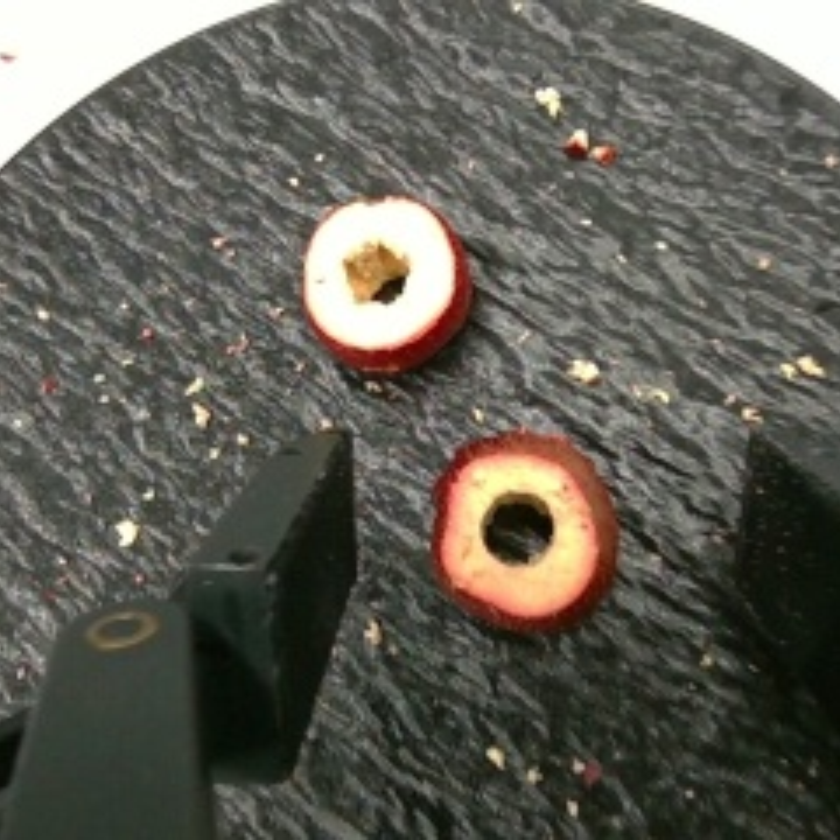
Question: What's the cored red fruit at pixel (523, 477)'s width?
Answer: Around 2.7 centimeters

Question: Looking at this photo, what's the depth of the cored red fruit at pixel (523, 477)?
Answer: Around 11.4 centimeters

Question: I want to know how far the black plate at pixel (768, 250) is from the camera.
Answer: Around 12.9 centimeters

